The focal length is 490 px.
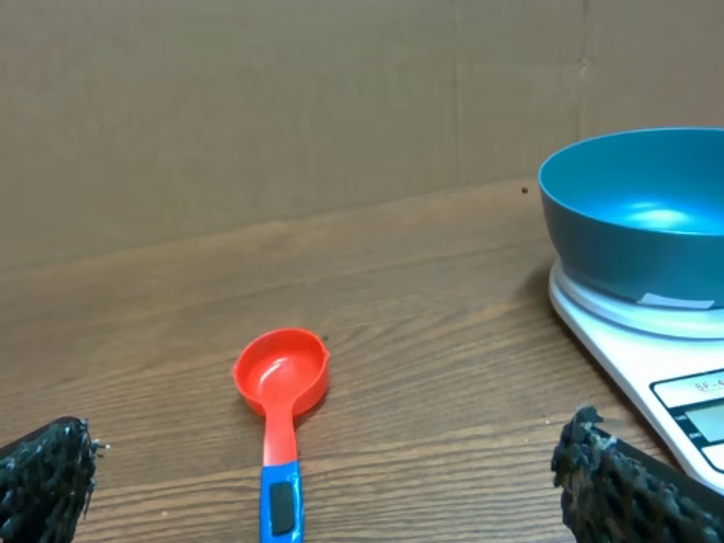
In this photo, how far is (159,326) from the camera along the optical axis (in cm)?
44.4

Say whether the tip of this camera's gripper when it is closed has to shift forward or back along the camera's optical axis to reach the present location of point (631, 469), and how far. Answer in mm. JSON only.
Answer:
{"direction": "back", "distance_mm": 17}

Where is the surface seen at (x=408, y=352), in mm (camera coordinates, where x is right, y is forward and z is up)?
(33, 366, -60)

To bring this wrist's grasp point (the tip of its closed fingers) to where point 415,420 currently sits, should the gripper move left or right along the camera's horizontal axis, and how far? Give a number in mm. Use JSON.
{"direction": "right", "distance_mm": 40}

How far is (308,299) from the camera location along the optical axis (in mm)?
445

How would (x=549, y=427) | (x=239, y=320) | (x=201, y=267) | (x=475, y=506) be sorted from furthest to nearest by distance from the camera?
1. (x=201, y=267)
2. (x=239, y=320)
3. (x=549, y=427)
4. (x=475, y=506)

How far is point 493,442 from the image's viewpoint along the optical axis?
0.945 ft

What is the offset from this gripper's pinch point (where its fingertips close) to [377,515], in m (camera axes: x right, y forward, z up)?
(0.015, 0.163, -0.095)

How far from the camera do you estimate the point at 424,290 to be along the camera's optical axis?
433mm

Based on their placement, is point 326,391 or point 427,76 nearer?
point 326,391

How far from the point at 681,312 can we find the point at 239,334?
318 mm

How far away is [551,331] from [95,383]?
358 mm

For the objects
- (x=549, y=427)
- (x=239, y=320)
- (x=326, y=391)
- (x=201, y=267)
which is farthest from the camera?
(x=201, y=267)

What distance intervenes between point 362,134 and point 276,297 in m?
0.234

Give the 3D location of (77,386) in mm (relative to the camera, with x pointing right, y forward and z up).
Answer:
(-232, 384, -94)

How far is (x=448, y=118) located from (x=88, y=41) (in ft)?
1.318

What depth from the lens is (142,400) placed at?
0.359 meters

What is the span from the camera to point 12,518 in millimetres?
71

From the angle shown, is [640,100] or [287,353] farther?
[640,100]

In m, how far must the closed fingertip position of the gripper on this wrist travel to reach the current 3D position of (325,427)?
0.230

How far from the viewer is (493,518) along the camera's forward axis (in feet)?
0.817

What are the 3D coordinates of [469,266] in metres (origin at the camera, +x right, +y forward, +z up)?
(0.098, 0.455, 0.005)

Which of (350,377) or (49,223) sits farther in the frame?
(49,223)

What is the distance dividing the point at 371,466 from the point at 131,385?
210 millimetres

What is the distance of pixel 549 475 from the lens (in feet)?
0.872

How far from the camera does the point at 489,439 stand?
11.44 inches

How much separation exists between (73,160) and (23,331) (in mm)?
206
